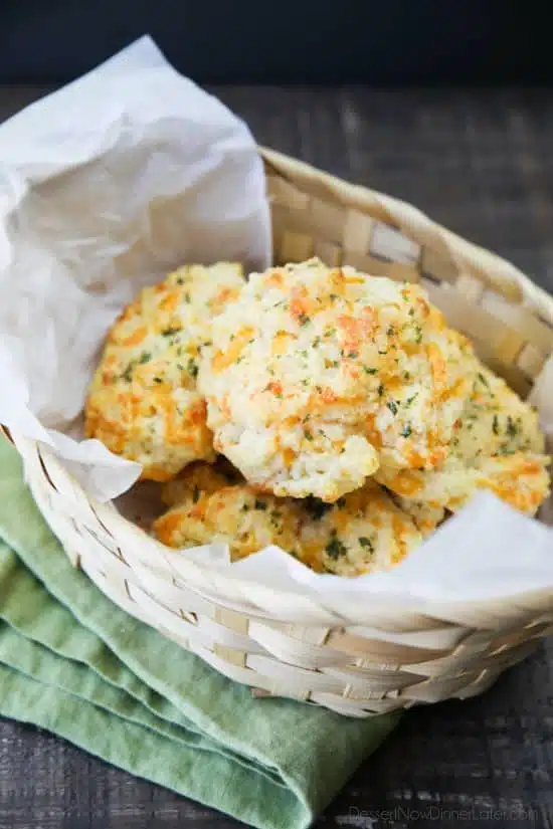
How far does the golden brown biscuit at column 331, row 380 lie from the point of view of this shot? That's 46.7cm.
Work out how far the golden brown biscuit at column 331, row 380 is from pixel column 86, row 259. approx 12.0cm
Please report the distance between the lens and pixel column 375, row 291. I'd say 49.2cm.
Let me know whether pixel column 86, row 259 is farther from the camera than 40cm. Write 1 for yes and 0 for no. 1
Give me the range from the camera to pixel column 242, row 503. 49.3cm, roughly.
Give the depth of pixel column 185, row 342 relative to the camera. Looks like 51.1cm.
